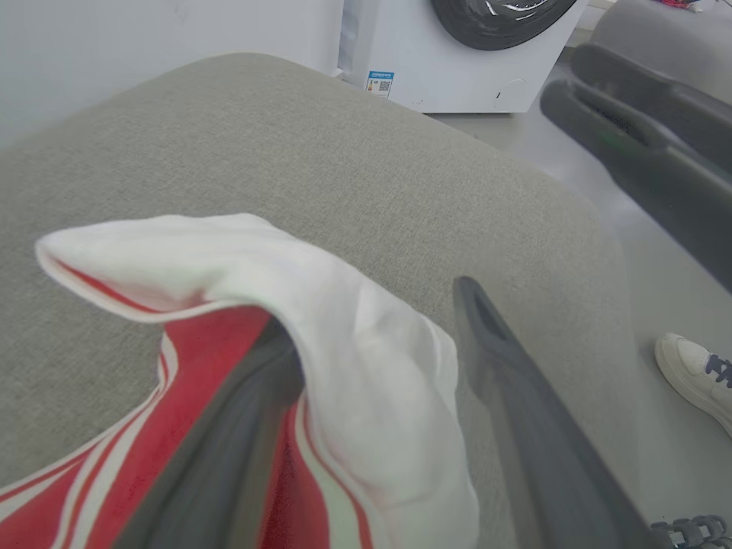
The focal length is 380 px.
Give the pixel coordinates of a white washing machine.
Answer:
[466, 46]

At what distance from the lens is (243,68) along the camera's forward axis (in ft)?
1.311

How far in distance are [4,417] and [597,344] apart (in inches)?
13.06

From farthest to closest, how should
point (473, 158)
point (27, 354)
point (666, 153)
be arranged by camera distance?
point (473, 158) > point (27, 354) > point (666, 153)

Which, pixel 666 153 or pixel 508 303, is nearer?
pixel 666 153

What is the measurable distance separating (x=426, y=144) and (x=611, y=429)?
287mm

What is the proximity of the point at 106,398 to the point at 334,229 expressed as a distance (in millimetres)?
155

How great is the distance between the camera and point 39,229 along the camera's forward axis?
0.223 m

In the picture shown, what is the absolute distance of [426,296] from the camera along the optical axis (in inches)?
9.56

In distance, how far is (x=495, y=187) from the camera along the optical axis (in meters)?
0.342

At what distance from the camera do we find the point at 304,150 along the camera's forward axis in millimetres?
317

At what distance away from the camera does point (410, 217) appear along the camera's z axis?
28.8 cm

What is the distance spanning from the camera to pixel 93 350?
0.603ft

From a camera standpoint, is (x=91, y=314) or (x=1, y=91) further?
(x=1, y=91)

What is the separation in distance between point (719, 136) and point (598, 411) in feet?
0.583

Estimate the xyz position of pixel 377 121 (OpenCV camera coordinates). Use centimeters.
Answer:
(1.2, -15.7, 37.8)

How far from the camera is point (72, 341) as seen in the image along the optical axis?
0.185 metres

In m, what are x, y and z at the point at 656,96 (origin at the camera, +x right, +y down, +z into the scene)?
(0.103, -0.064, 0.118)
